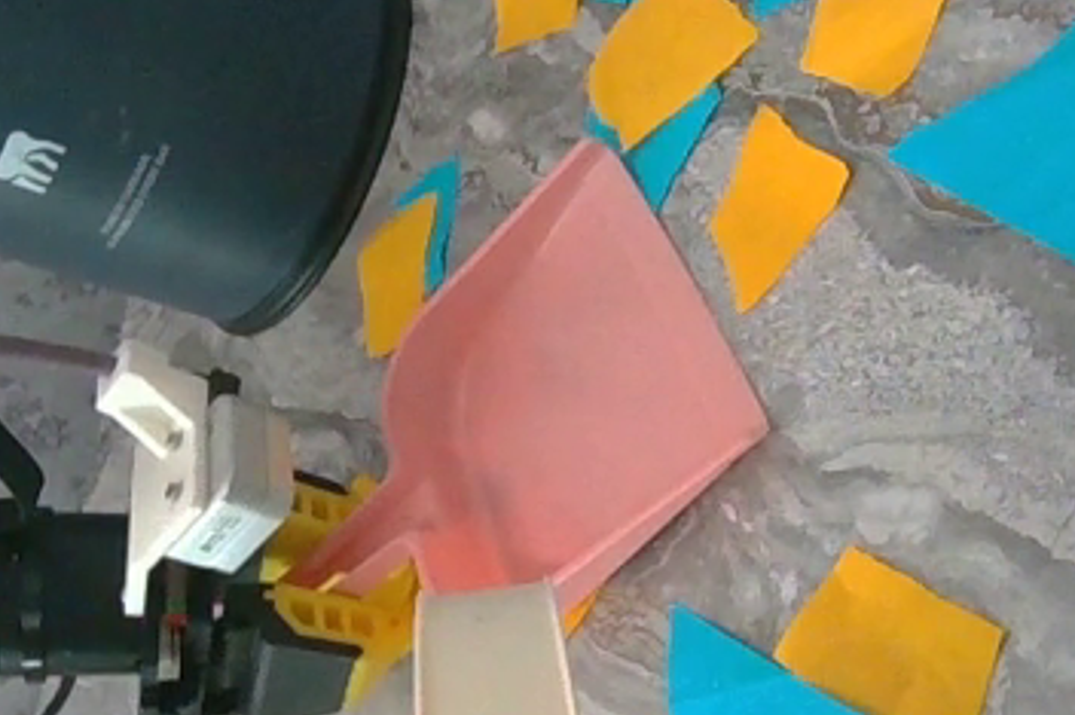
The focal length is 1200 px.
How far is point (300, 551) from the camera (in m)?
0.42
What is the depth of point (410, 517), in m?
0.42
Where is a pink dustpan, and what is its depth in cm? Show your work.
Position in the image: (566, 401)
Endpoints: (376, 585), (690, 272)
Apparent size = √((690 − 376)² + (585 − 272)²) = 443 px
Physical size ≈ 15.2 cm
Distance from the camera = focal length × physical size ÷ apparent size = 1200 × 15.2 ÷ 443 = 41.2 cm
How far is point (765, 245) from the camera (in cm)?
35.5
